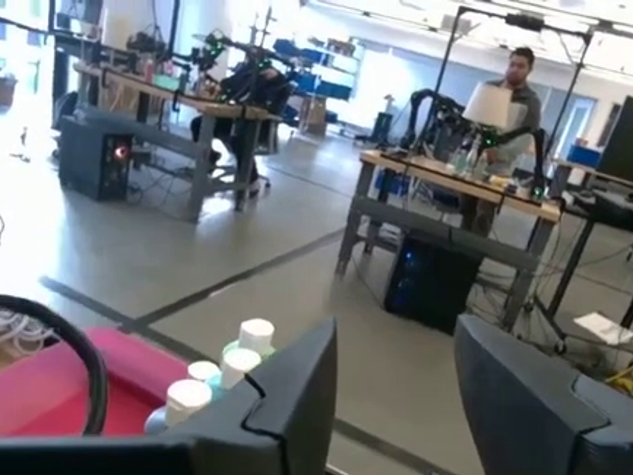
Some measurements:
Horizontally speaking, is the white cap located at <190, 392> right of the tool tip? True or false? False
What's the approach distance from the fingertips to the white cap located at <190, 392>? About 16 centimetres
